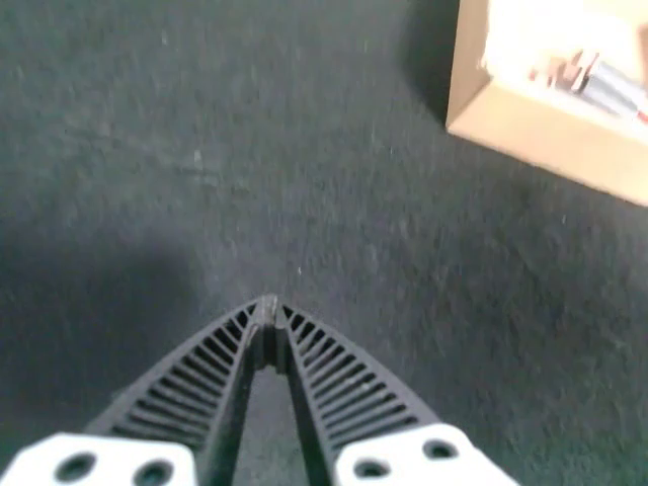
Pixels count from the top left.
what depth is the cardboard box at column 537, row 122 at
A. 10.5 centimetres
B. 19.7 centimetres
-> B
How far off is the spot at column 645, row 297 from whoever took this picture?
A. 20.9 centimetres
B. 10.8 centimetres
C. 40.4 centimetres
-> A
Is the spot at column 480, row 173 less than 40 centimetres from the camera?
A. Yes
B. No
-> A
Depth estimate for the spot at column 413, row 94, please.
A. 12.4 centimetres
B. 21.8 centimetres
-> B
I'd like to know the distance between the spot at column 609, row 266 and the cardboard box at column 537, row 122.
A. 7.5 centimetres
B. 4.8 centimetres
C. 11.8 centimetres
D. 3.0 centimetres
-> A
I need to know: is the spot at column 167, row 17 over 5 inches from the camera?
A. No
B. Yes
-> B
